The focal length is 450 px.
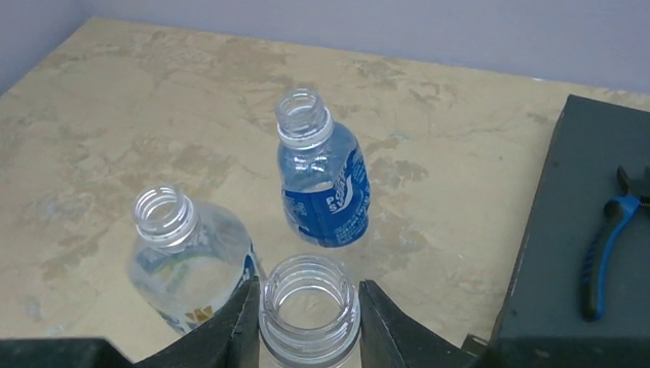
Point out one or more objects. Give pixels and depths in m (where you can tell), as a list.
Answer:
- clear bottle (308, 315)
- blue-label bottle (323, 185): 0.261 m
- pale-label bottle (184, 261): 0.234 m

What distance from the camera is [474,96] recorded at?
532 mm

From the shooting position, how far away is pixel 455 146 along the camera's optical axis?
0.487 metres

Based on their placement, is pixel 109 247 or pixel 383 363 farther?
pixel 109 247

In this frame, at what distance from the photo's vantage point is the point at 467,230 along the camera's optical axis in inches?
16.57

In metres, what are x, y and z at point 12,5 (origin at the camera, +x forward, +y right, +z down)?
(0.635, -0.455, -0.259)

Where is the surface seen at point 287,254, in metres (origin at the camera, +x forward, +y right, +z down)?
(0.423, -0.036, 0.067)

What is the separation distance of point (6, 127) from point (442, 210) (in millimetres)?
563

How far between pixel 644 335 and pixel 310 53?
0.482m

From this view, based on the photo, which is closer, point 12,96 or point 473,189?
point 473,189

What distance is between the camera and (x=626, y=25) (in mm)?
466

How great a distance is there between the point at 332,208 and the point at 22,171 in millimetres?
449

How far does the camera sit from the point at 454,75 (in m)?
0.559

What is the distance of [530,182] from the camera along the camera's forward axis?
0.448 meters

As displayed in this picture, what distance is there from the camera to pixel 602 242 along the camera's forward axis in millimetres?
335

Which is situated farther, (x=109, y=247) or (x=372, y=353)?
(x=109, y=247)

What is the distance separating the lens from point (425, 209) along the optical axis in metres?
0.440

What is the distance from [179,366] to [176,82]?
585 millimetres
